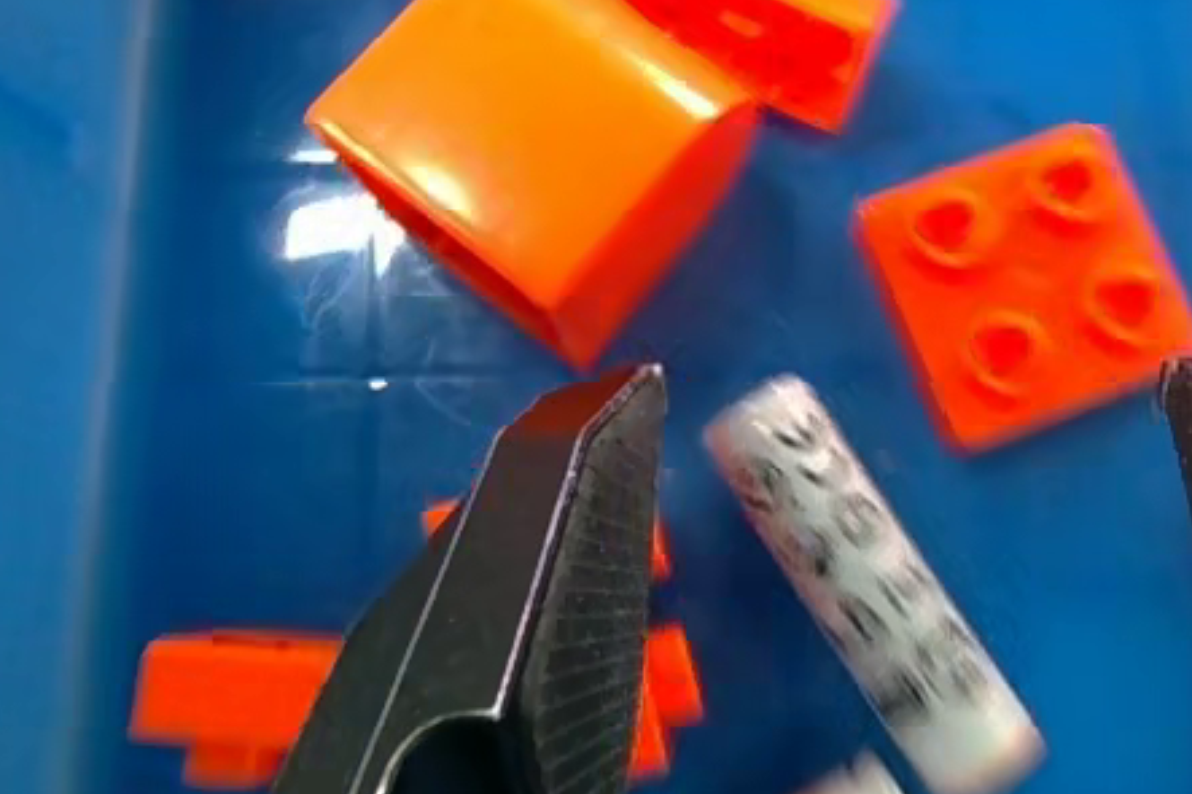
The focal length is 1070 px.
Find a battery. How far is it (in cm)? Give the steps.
Location: (953, 717)
Edges: (743, 400), (1003, 789)
Size in the image = sqrt((1003 - 743)^2 + (789 - 400)^2) = 468 px
True size ≈ 5.2 cm
Depth = focal length * true size / size in the image = 1070 * 5.2 / 468 = 11.9 cm
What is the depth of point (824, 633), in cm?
12.7
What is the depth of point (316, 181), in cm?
12.9
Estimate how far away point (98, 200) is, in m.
0.12
